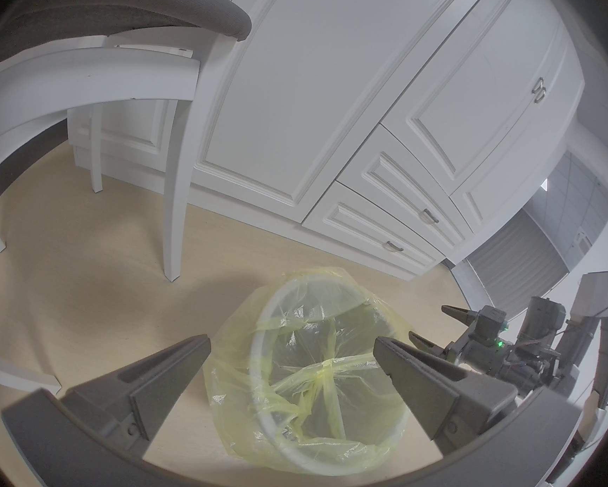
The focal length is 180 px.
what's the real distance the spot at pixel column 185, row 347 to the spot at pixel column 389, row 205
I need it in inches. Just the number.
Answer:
24.0
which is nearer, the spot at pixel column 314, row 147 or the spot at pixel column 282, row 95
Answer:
spot at pixel column 282, row 95
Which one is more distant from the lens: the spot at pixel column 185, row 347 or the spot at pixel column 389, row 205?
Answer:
spot at pixel column 389, row 205
